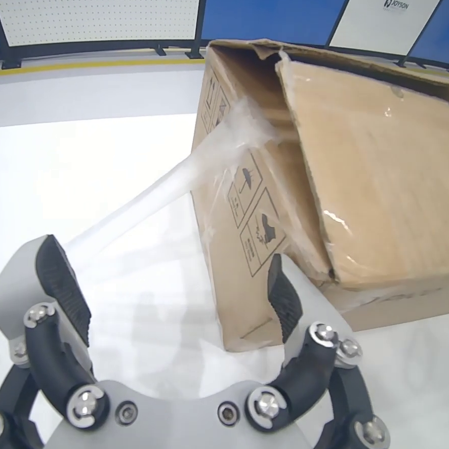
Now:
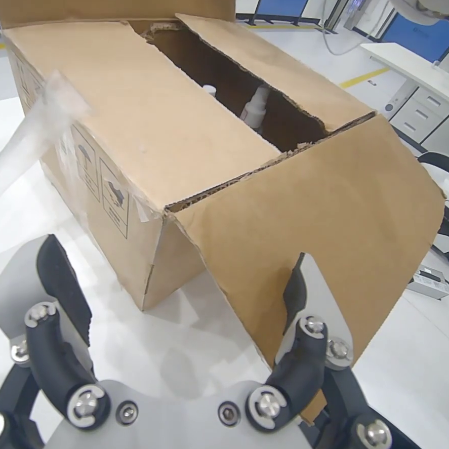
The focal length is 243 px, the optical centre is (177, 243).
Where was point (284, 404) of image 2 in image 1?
on the gripper
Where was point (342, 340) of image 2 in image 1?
on the gripper
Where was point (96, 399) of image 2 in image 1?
on the gripper
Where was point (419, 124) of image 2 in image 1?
out of view
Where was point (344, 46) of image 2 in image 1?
out of view
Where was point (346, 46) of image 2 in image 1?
out of view
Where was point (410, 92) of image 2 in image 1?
out of view
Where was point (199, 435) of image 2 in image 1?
on the gripper
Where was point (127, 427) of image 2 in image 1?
on the gripper
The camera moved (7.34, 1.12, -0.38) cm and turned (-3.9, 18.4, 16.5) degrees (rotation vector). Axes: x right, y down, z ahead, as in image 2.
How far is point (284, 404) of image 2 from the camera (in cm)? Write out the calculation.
Match in image 1: it moves with the camera, so can't triangulate
Depth ≈ 5.7 cm
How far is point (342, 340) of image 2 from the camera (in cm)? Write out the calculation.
Match in image 1: it moves with the camera, so can't triangulate
Depth ≈ 8.2 cm
